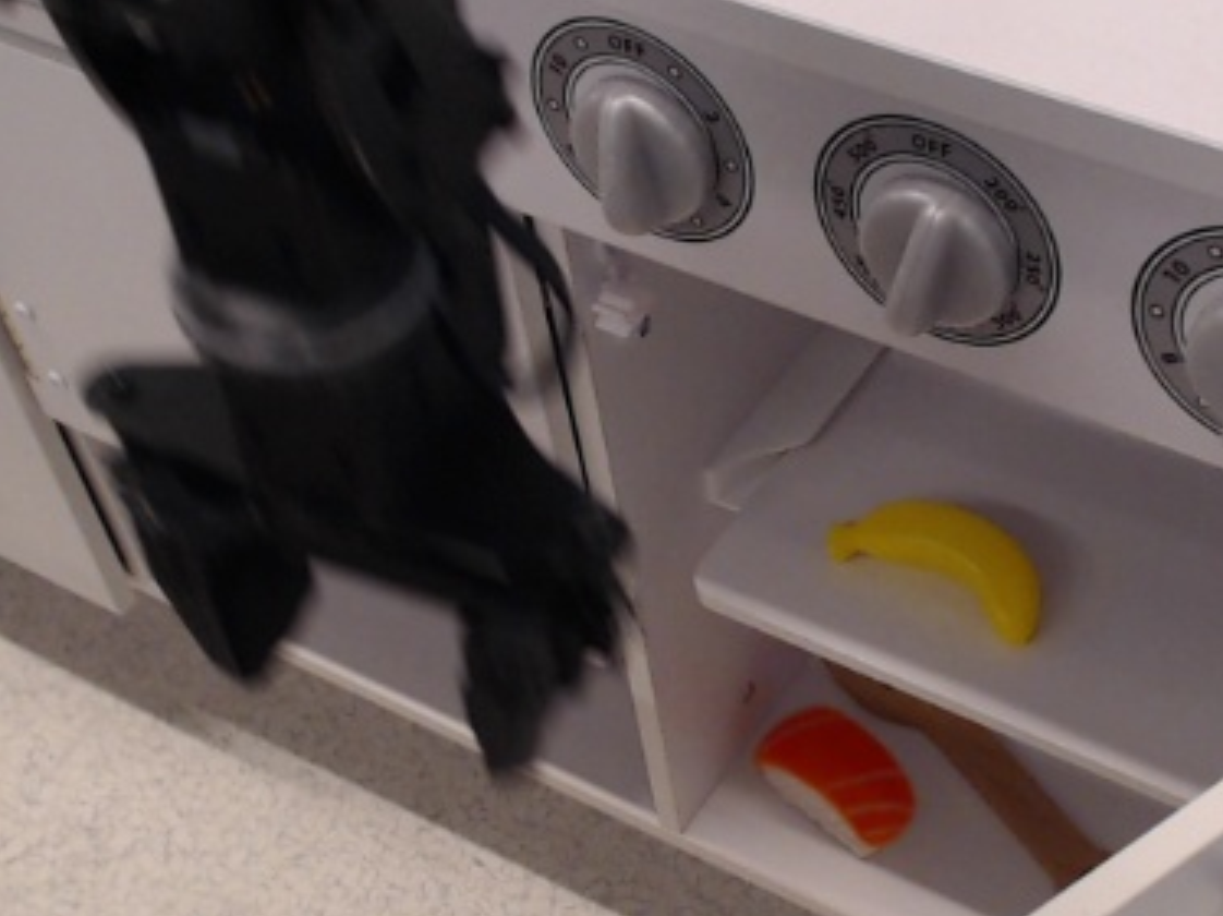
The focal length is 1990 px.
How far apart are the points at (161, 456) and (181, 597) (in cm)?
2.9
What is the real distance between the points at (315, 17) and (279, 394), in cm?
8.3
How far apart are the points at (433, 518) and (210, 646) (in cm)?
7.4
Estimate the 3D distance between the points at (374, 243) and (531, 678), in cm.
8.6
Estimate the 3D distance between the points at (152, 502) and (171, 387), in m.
0.021
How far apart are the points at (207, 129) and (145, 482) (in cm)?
10.0
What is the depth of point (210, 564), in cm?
36.0
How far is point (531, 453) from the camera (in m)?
0.344
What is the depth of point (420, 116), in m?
0.282
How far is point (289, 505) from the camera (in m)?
0.334
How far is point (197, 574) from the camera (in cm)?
35.8
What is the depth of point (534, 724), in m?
0.357
